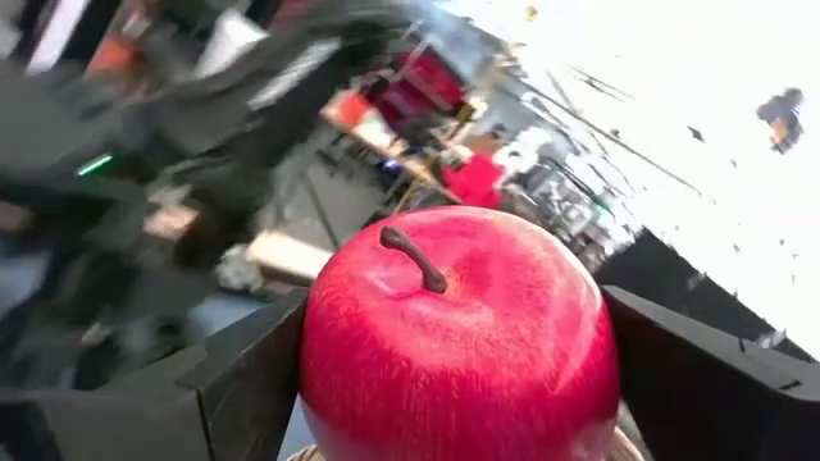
need the TCP aimed at the stem seen at (393, 241), camera frame up or down? Format: JSON
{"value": "up"}
How far would my fingertips travel in a straight line to get to the red apple seen at (459, 356) (cm)? Roughly is fine. Format: JSON
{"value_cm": 3}
Gripper needs to go left or right to reach the stem seen at (393, 241)? Format: JSON
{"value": "left"}
